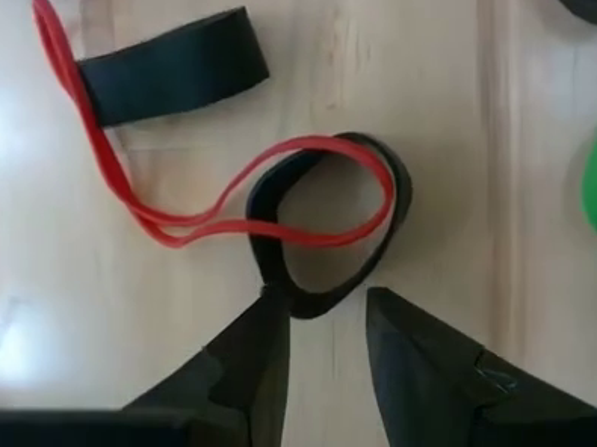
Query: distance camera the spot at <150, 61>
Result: 4.9 inches
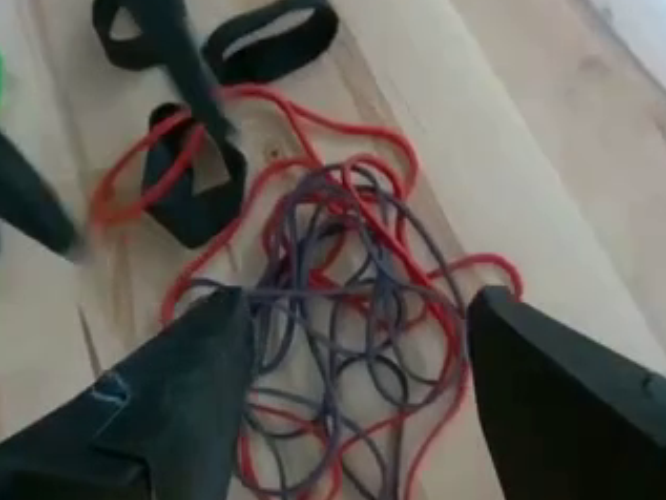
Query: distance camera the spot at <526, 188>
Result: 9.6 inches
